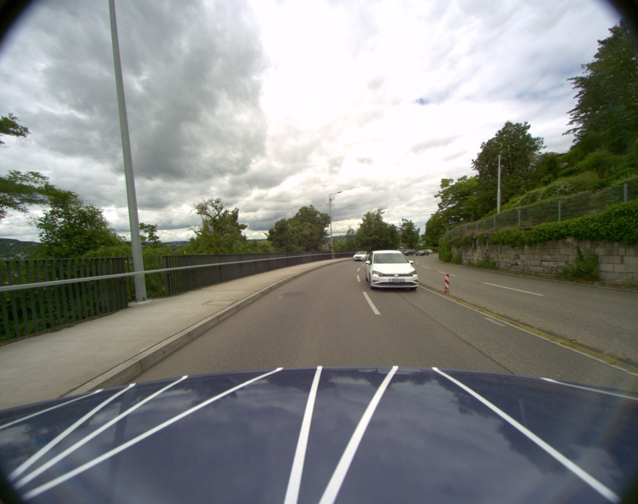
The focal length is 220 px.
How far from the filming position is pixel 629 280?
787cm

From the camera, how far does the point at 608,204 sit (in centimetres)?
1033

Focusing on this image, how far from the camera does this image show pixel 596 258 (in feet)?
29.2

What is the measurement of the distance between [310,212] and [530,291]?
29.7m

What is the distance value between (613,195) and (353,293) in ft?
34.9

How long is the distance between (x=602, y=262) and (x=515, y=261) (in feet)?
15.9

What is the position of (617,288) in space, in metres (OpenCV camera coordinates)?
(10.83, 1.24, 8.16)

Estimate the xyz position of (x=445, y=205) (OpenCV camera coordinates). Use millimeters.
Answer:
(21906, -8593, 39080)

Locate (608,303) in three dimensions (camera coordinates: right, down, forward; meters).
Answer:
(8.69, 1.48, 6.76)

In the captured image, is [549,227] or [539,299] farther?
[549,227]

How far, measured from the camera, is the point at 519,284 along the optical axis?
10.7m

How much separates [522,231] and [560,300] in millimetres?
6957

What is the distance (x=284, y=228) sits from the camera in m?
26.9

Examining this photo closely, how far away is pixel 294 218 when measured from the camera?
36.8m

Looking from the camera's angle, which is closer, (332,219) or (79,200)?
(79,200)

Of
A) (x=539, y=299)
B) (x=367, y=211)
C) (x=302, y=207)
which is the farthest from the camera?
(x=367, y=211)

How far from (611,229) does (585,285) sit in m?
2.37

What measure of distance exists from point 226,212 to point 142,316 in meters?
13.5

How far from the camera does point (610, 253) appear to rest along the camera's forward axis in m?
8.41

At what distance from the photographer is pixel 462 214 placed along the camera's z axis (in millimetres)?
39226

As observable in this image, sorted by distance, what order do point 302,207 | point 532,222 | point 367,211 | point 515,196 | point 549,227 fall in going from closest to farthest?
point 549,227 → point 532,222 → point 515,196 → point 302,207 → point 367,211

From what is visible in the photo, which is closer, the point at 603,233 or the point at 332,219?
the point at 603,233

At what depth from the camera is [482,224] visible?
60.8 feet
